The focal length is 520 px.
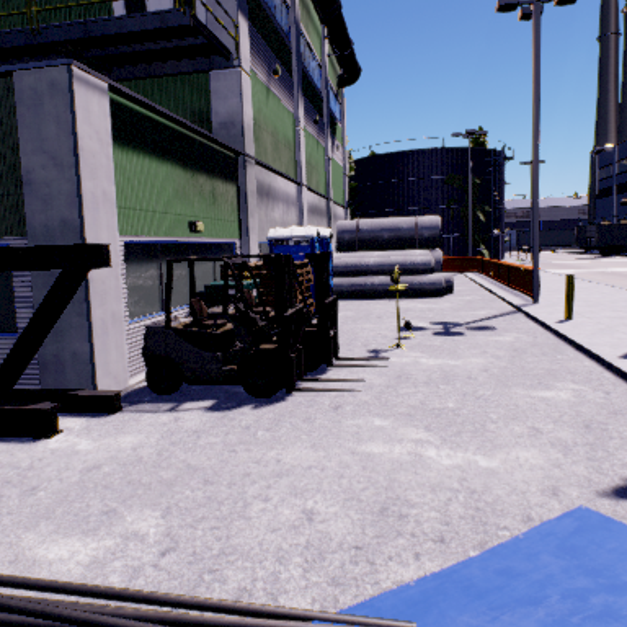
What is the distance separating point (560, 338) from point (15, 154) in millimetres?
11504

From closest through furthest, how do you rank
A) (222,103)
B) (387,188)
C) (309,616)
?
(309,616) < (222,103) < (387,188)

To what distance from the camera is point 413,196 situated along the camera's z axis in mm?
55650

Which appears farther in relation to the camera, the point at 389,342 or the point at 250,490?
the point at 389,342

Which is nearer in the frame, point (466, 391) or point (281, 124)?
point (466, 391)

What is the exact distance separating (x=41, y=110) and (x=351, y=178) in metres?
56.4

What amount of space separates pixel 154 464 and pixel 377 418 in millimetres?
2899

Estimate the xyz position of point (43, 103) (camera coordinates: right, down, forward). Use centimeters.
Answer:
(-398, -310, 758)

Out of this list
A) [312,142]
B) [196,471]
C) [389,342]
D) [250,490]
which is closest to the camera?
[250,490]

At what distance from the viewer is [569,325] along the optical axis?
42.5 feet

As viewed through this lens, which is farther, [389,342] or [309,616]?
[389,342]

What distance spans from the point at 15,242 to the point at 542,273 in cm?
3094

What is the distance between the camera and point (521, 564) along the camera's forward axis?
3673 millimetres

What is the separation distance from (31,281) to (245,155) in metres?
8.69

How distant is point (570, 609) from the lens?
3.22m

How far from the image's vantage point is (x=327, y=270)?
1017 cm

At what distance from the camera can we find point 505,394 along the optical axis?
26.0ft

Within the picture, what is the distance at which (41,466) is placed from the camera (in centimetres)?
586

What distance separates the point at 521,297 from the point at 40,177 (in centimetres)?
1670

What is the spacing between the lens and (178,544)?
4.21 metres

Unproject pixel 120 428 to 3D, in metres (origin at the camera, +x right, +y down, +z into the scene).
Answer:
(-2.58, 1.52, 7.01)

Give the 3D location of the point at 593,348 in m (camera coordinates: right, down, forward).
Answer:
(5.45, 0.67, 10.21)

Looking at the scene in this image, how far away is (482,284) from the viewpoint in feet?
84.8
